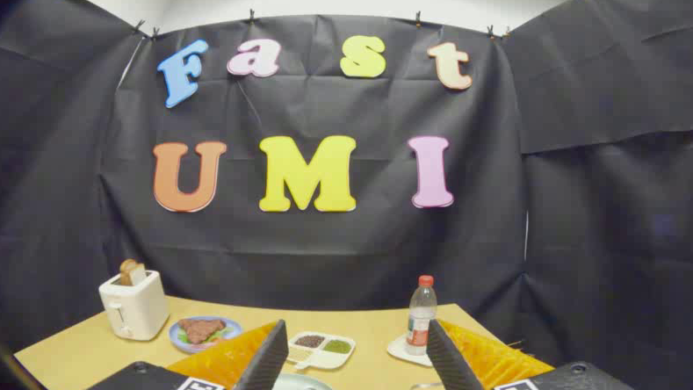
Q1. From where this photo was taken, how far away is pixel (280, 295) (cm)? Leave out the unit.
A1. 96.6

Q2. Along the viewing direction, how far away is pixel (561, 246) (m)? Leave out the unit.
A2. 0.788

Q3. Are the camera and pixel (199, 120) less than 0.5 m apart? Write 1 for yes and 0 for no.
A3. 0

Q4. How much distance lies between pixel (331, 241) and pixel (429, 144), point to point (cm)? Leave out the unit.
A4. 56.7

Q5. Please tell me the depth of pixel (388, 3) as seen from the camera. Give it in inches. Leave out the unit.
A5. 41.9

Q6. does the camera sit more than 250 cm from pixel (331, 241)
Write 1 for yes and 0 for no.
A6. 0

